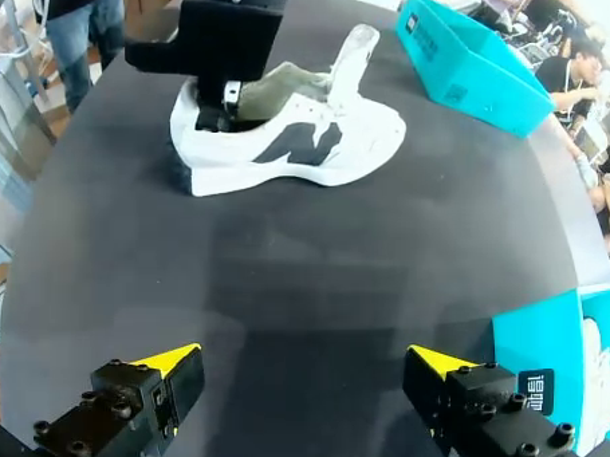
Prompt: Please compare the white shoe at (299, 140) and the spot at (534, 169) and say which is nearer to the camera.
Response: white shoe at (299, 140)

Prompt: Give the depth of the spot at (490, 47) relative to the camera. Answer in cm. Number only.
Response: 58.6

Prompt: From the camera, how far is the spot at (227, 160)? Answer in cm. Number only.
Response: 26.8

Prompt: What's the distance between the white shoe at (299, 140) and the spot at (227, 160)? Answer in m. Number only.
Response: 0.074

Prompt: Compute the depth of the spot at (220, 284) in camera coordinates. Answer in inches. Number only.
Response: 10.5

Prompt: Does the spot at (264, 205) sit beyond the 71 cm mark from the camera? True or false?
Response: False.

